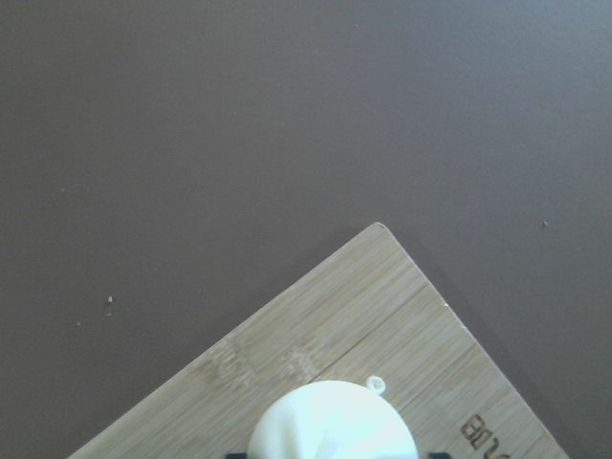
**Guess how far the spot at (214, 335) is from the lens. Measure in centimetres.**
18.8 cm

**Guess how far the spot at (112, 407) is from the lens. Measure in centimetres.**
17.7 cm

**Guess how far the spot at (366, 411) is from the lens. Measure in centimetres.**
15.4 cm

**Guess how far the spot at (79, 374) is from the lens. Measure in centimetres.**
17.8 cm

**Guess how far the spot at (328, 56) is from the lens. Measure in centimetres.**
22.0 cm

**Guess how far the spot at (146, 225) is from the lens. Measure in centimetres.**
19.3 cm

